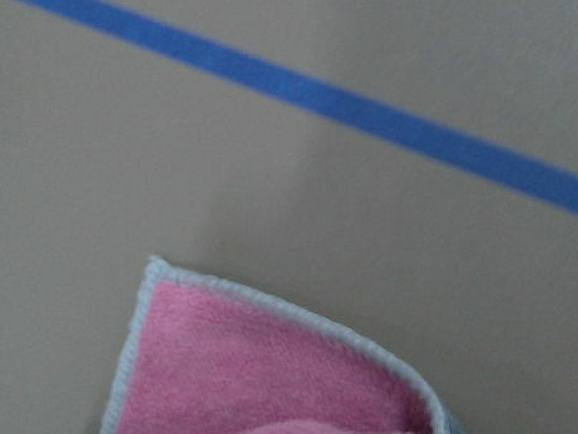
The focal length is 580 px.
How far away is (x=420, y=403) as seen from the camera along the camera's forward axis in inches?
6.25

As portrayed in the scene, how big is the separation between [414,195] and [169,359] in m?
0.09

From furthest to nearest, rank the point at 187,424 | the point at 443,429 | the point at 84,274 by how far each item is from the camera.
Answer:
the point at 84,274
the point at 187,424
the point at 443,429

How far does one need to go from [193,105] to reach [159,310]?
0.07 m

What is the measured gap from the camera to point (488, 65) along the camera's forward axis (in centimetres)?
16.6

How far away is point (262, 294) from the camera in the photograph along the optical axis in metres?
0.18

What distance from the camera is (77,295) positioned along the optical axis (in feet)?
0.66

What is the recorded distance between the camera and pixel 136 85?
7.68 inches

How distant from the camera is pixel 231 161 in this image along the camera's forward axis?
7.35 inches

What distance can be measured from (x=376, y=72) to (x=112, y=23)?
9.1 cm

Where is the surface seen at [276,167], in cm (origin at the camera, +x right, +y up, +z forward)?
(-0.4, 1.6, 18.3)

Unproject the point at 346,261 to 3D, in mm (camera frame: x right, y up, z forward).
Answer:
(18, -14, 177)

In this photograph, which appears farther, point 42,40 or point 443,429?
point 42,40

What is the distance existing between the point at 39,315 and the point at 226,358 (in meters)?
0.07

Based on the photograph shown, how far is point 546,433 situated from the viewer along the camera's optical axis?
0.533 feet

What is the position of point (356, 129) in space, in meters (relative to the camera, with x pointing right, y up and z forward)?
(0.021, 0.026, 0.176)

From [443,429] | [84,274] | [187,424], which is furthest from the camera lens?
[84,274]

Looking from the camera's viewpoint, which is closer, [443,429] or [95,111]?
[443,429]

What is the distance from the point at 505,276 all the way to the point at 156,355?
11.1 cm

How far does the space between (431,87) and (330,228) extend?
0.05 meters

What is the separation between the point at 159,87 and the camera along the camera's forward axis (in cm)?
19.3

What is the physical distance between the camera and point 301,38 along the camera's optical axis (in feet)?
0.59

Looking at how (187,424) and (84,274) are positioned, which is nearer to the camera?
(187,424)
